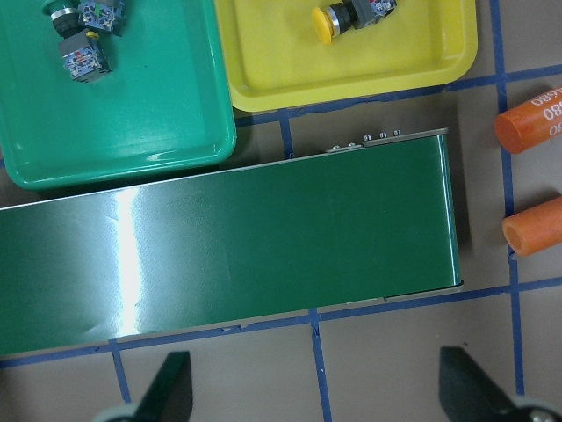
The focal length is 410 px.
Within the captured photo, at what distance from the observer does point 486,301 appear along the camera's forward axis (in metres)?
0.480

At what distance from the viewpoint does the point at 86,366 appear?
0.497 m

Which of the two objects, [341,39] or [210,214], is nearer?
[210,214]

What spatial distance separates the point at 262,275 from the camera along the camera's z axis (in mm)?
403

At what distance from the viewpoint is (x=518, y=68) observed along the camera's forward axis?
435 mm

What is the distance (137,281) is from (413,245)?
0.897 feet

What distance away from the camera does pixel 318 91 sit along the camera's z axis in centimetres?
41.3

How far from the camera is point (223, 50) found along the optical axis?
16.00 inches

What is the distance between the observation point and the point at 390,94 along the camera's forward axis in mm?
440

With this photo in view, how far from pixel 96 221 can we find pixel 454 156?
38.2 centimetres

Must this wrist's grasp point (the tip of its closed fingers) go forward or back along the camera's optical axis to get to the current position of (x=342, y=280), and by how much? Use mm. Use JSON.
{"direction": "forward", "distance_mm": 242}

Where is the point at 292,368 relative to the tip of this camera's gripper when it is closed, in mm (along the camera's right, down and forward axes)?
(0, 134, 336)

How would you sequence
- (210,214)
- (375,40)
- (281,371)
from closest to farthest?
(210,214) < (375,40) < (281,371)

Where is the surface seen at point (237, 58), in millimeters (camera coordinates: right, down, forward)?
(-48, -161, 431)

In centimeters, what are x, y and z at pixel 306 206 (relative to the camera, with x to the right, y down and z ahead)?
(2.3, -0.5, 39.1)

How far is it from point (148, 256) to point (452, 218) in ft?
0.977

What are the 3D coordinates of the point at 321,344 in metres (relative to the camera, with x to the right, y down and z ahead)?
(0.047, 0.160, 0.490)

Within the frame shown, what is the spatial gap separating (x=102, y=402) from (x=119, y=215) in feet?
0.871

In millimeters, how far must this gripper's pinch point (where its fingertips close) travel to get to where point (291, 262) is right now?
240

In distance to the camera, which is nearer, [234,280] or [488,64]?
[234,280]

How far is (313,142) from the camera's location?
45.0cm

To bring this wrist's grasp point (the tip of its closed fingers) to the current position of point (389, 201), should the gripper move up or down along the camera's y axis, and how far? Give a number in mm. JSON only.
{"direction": "up", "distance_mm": 66}

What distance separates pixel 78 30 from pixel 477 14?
0.411 metres

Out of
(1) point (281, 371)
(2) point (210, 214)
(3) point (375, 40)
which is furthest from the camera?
(1) point (281, 371)

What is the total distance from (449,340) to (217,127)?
36.7 centimetres

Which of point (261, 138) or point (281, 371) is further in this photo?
point (281, 371)

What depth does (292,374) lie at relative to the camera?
19.57 inches
